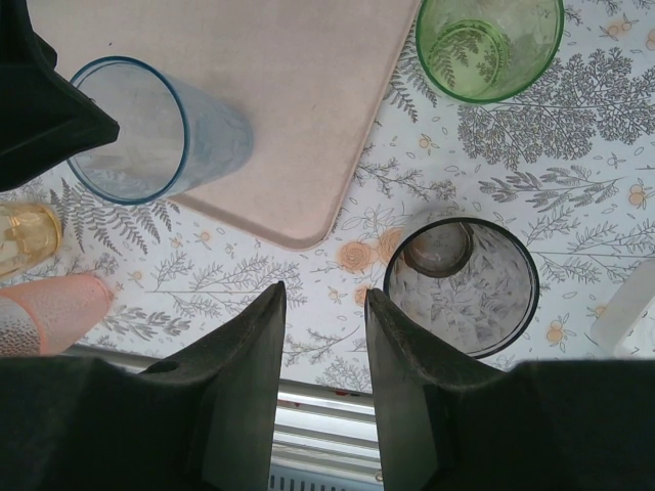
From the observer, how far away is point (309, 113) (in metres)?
0.346

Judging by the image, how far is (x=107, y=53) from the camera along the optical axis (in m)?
0.364

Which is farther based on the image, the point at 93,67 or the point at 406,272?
the point at 406,272

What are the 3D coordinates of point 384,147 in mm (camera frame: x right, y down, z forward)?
(47, -82, 345)

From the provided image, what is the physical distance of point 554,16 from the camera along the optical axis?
0.759 feet

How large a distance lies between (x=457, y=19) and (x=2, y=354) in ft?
1.471

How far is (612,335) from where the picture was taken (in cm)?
32.2

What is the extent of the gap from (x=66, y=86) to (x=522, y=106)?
1.020 ft

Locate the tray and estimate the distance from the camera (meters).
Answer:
[298, 92], 0.344 meters

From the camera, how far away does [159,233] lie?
39.7 cm

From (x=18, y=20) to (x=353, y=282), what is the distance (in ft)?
0.960

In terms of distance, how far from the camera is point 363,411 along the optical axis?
397 millimetres

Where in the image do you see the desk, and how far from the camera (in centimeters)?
(573,195), 32.9 centimeters

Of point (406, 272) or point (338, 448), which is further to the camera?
point (338, 448)

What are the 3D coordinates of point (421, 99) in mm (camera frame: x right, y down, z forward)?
(76, -119, 332)

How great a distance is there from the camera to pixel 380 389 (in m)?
0.105

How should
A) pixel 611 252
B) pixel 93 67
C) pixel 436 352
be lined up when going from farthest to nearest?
1. pixel 611 252
2. pixel 93 67
3. pixel 436 352

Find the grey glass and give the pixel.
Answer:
(461, 287)

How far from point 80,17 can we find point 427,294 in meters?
0.402

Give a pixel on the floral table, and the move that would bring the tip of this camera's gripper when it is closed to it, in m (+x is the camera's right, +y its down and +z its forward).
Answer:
(573, 174), offset (0.201, -0.076, 0.176)

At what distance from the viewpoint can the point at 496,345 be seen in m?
0.226
